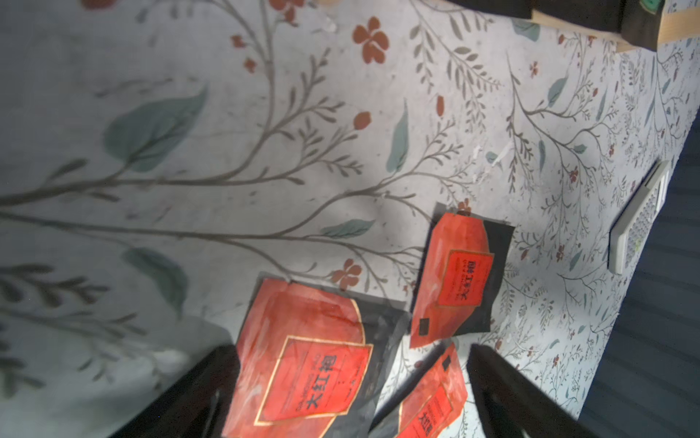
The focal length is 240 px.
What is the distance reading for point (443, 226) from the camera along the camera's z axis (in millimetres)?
143

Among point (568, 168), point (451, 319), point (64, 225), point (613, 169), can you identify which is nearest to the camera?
point (64, 225)

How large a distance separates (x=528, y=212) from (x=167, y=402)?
24.2 centimetres

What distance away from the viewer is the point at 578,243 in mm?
274

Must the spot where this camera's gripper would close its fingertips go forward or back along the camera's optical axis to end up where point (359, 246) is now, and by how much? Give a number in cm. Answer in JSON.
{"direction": "forward", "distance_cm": 2.4}

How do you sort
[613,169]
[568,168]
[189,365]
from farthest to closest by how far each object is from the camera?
[613,169] > [568,168] > [189,365]

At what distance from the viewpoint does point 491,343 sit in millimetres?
214

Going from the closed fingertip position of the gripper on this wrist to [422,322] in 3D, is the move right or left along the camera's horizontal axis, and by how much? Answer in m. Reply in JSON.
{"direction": "right", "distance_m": 0.044}

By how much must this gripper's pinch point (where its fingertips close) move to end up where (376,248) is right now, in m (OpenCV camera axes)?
(0.013, -0.036, 0.029)

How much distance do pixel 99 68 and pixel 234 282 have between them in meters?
0.069

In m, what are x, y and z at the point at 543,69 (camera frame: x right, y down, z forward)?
(0.134, -0.097, 0.170)

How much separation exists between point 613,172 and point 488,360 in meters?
0.347

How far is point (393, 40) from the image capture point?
10.6 centimetres

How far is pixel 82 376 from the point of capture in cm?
7.5

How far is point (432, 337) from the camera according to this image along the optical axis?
158 millimetres

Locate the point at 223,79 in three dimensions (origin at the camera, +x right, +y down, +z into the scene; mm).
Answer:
(-40, -41, 78)

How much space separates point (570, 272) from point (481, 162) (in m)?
0.229

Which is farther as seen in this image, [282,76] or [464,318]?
[464,318]

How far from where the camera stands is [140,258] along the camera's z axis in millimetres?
76

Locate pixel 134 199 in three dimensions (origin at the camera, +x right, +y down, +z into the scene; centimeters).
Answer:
(-6.4, -0.5, 7.3)

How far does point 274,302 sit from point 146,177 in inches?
2.39

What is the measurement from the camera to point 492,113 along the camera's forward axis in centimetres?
15.0

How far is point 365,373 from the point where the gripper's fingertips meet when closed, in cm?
5.5

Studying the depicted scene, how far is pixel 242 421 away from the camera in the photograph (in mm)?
105

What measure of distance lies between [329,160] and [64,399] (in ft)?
0.363

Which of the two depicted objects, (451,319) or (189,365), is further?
(451,319)
